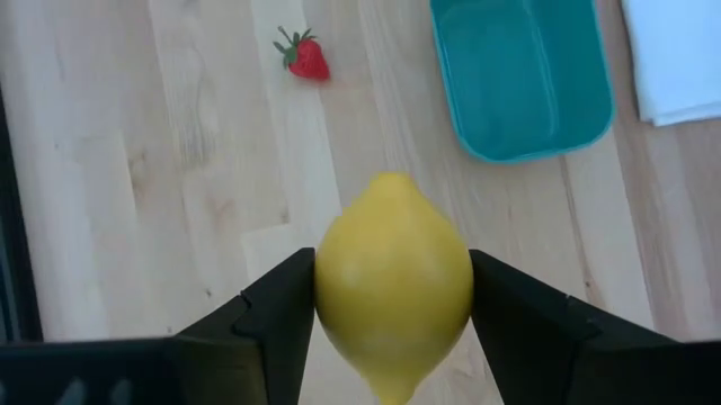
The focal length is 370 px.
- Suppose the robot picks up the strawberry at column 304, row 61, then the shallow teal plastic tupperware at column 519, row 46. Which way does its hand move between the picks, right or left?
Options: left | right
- right
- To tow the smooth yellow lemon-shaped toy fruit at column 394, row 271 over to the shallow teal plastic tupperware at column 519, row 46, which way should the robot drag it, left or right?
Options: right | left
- right
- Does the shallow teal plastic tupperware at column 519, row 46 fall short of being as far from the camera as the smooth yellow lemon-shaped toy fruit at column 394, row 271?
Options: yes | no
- no
